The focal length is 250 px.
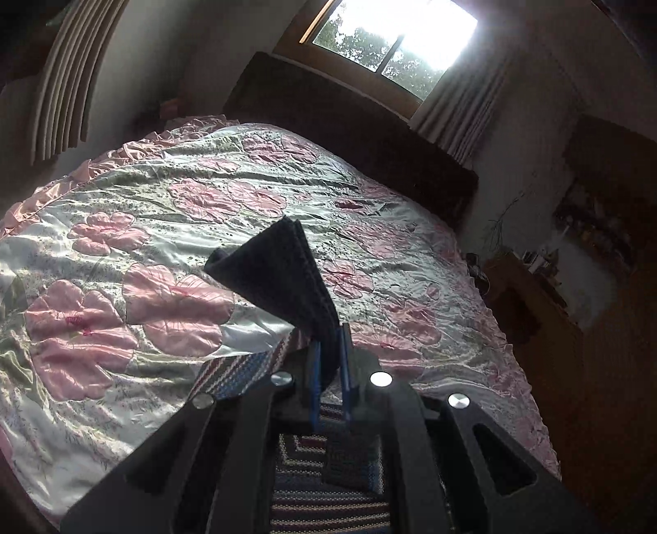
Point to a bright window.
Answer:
(393, 37)

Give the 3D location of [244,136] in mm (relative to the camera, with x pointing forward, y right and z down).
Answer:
(965, -382, -598)

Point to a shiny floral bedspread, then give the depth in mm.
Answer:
(164,229), 460 mm

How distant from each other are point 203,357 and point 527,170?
247.6cm

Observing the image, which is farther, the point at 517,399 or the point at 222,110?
the point at 222,110

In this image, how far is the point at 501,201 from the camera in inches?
68.28

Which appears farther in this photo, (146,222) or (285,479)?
(146,222)

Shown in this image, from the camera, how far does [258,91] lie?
122.1 centimetres

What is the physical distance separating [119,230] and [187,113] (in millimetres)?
1383

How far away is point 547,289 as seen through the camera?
1490mm

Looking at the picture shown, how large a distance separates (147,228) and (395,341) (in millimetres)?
637

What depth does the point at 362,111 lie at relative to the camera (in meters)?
1.338

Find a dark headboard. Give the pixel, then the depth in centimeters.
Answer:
[352,123], 136.8 centimeters

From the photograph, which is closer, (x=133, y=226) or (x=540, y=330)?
(x=133, y=226)

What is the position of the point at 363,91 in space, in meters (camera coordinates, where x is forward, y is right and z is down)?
(1.327, 0.215, -1.159)

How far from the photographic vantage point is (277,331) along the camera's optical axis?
0.442 m

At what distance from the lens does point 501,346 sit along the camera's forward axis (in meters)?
0.829

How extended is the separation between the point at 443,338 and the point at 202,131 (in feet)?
4.090

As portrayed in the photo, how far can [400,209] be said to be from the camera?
4.277ft

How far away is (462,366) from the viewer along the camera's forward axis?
591 millimetres
